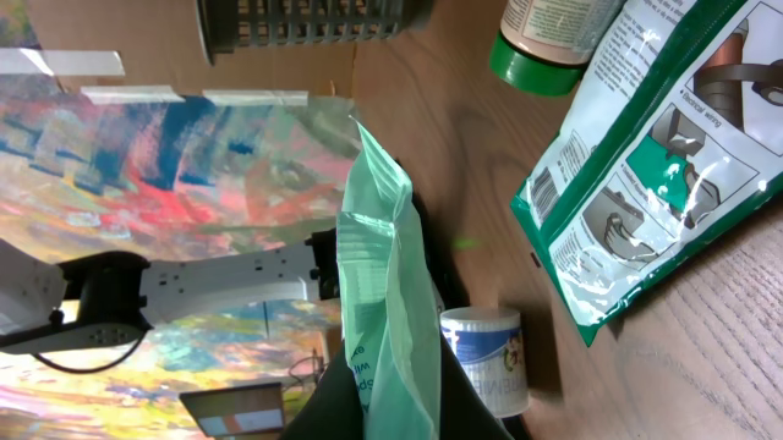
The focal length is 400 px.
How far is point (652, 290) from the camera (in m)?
0.25
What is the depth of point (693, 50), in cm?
18.2
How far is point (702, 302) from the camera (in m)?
0.22
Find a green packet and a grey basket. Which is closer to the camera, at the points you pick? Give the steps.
Green packet: at (658, 169), depth ≈ 20.1 cm
Grey basket: at (242, 23), depth ≈ 44.3 cm
Comparison: 20.1 < 44.3
Answer: green packet
